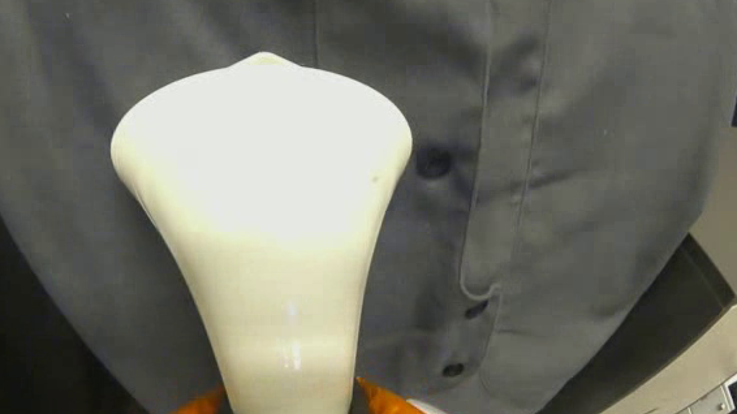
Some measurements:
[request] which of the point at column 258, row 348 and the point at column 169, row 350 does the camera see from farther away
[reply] the point at column 169, row 350
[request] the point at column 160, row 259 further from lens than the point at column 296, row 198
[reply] yes
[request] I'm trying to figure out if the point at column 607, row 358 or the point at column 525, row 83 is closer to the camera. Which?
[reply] the point at column 525, row 83
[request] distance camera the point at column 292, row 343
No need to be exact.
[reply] 11 centimetres
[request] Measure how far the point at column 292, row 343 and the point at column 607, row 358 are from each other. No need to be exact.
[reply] 42 centimetres
